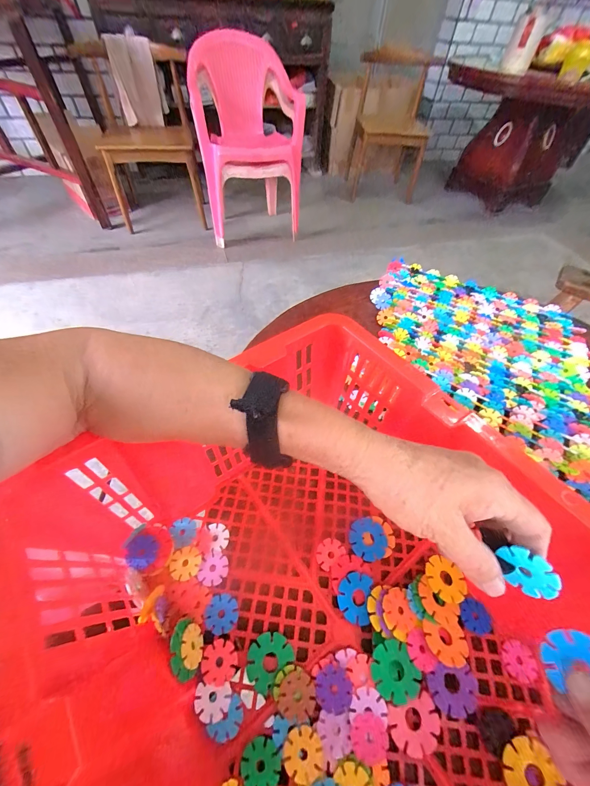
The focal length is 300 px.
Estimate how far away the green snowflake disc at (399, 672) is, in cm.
26.6
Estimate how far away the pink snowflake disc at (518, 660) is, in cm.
28.1
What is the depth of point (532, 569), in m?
0.177
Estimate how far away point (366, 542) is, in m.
0.334
